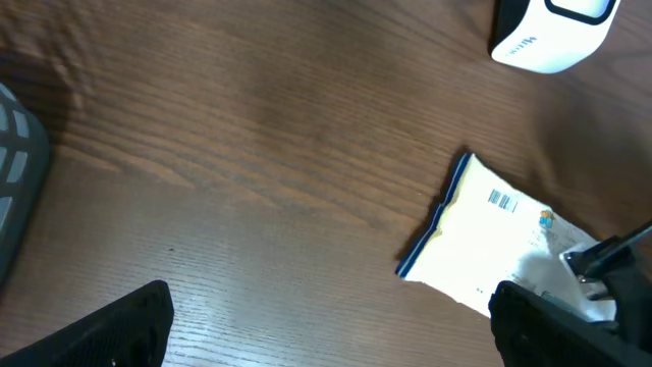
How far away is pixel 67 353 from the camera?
60 mm

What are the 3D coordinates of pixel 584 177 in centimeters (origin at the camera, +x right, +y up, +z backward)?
(29.0, 0.7, -37.2)

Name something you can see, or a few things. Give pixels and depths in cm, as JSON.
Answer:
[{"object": "packet", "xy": [474, 245], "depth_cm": 30.6}, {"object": "small barcode", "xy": [500, 200], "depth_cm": 31.8}, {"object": "scanner", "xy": [551, 37], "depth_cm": 30.5}]

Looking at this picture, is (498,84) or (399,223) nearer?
(399,223)

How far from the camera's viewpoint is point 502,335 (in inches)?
3.40

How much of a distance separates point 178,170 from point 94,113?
0.265ft

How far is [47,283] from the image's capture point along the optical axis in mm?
260

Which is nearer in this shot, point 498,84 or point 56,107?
point 56,107

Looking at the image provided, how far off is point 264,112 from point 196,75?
0.217 feet

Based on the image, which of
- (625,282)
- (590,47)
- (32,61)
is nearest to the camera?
(625,282)

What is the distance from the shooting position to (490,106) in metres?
0.349

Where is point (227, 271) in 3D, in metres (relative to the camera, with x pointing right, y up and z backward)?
(-0.089, -0.077, -0.289)

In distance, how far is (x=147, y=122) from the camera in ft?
0.914

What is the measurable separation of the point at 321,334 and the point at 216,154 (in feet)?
0.621

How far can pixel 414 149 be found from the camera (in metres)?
0.329

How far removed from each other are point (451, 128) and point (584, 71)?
0.615 ft

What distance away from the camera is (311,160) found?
30.7cm

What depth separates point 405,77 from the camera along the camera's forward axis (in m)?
0.330
